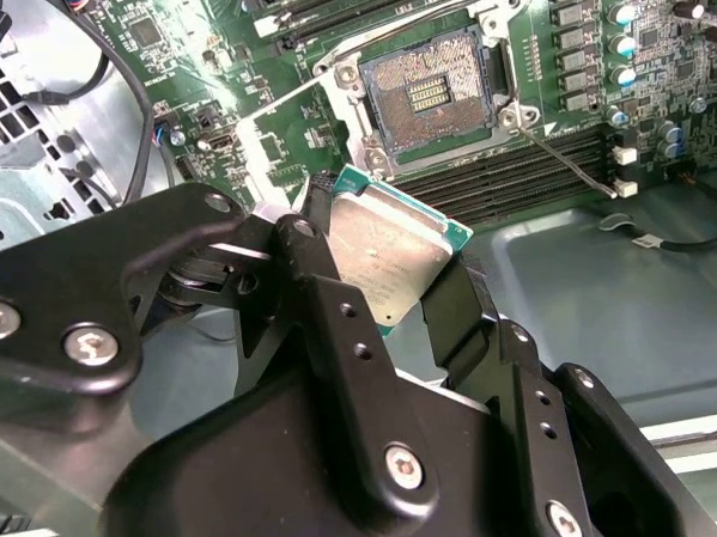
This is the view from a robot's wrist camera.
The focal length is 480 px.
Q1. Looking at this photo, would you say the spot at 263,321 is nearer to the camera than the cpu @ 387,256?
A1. yep

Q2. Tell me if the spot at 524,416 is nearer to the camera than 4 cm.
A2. nope

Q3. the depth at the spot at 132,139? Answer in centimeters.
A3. 26.6 cm

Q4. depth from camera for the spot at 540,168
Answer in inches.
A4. 10.3 in

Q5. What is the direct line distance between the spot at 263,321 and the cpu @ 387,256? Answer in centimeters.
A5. 4.8 cm

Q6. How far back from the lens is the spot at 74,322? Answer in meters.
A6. 0.066 m

